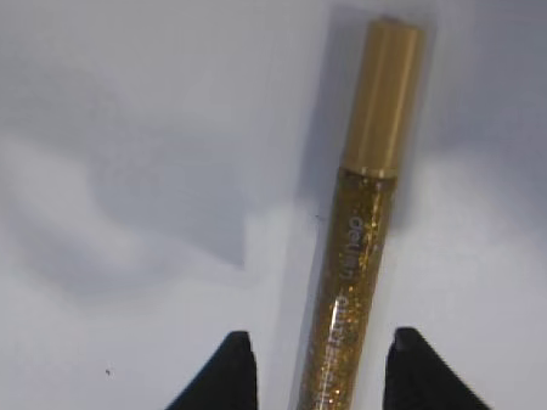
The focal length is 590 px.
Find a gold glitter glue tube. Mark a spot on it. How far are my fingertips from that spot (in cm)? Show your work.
Where the fingertips would meet: pixel (316, 347), depth ≈ 12.1 cm
Gold glitter glue tube: pixel (366, 180), depth ≈ 13.6 cm
Forward = object depth - fingertip depth = 13.6 - 12.1 = 1.5 cm
Right of the fingertips ≈ 1.1 cm
Down from the fingertips ≈ -3.5 cm
Straight-line distance = √(forward² + right² + down²) = √(1.5² + 1.1² + (-3.5)²) = 4.0 cm
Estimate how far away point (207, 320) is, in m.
0.16
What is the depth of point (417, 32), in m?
0.13
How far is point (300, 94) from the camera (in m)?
0.14
